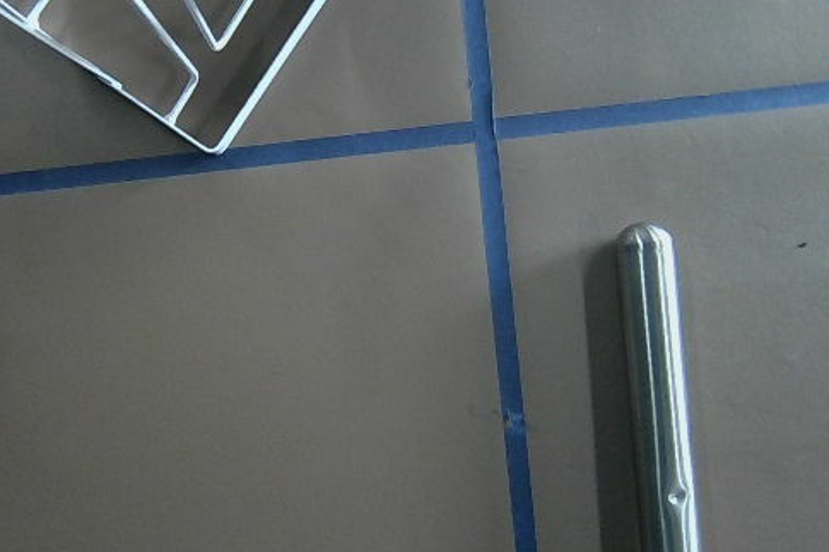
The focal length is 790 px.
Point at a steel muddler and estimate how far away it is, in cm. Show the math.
Position in the image: (664, 426)
Endpoints: (635, 448), (691, 444)
Size in the image = sqrt((691 - 635)^2 + (448 - 444)^2) = 56 px
Actual size: about 2.4 cm
Distance from the camera = focal length * actual size / size in the image = 790 * 2.4 / 56 = 33.9 cm
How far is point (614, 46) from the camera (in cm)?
35.7
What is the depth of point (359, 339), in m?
0.368
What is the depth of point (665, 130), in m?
0.358
